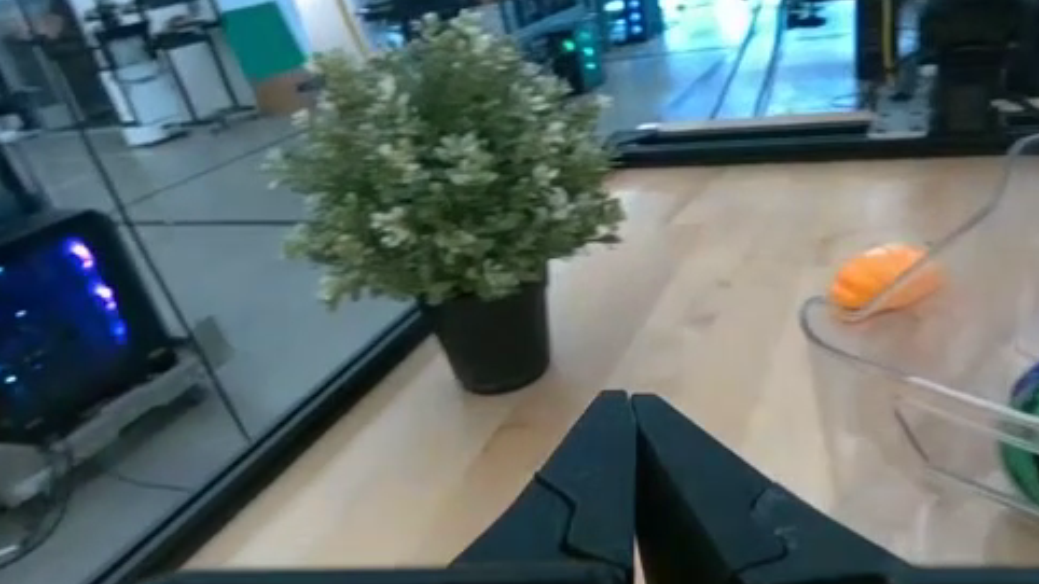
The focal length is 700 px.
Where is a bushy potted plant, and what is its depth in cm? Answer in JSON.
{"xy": [445, 169], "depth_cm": 34.3}
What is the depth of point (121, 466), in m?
2.04
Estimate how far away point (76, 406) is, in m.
2.10
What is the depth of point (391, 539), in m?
0.35
